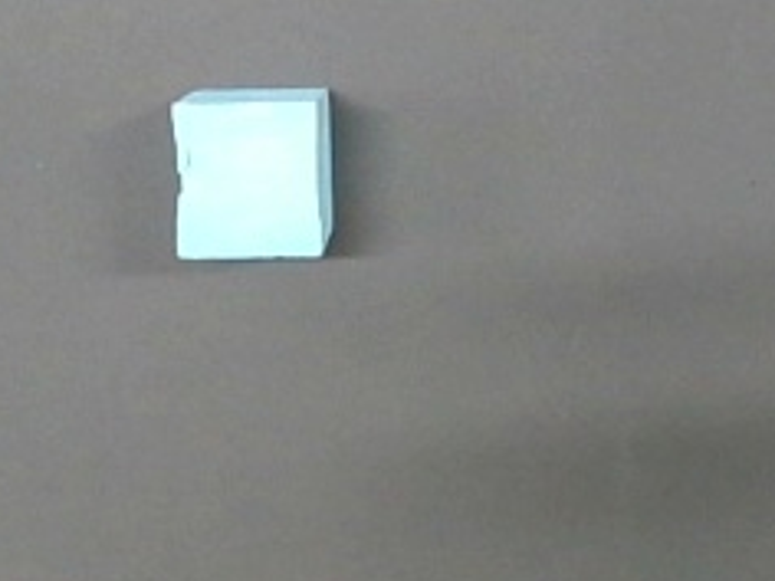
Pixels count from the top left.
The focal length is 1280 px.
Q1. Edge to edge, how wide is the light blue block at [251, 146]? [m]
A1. Looks like 0.061 m.

